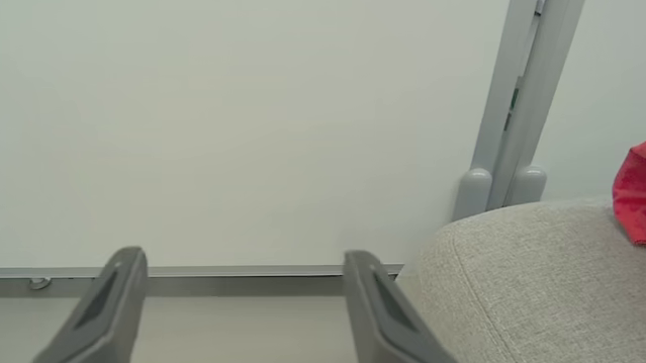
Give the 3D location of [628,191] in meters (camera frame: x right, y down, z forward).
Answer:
(0.208, 0.008, 0.383)

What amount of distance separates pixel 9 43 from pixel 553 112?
2.214 ft

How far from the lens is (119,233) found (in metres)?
0.696

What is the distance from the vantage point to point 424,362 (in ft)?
0.265

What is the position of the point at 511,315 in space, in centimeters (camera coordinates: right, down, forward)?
(11.5, 8.4, 32.8)

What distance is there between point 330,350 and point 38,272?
470mm

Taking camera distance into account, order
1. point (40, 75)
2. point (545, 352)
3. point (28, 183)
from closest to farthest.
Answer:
point (545, 352) < point (40, 75) < point (28, 183)

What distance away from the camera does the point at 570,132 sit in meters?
0.703

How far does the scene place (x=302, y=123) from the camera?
65.0 cm

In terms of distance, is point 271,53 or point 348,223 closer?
point 271,53

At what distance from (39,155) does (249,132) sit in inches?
11.33

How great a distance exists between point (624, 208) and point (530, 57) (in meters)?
0.321

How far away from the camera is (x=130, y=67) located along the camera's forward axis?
0.583m

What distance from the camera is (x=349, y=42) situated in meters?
0.609

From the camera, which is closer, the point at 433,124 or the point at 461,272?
the point at 461,272

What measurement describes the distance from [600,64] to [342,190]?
13.21 inches

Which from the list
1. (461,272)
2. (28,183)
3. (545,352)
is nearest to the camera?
(545,352)

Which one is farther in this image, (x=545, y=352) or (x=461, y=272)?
(x=461, y=272)

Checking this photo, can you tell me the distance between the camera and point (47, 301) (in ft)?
2.483

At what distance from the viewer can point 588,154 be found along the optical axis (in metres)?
0.721

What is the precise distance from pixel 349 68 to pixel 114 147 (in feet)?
1.039

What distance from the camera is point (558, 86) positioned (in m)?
0.671

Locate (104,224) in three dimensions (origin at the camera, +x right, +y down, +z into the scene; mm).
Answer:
(-320, 63, 686)
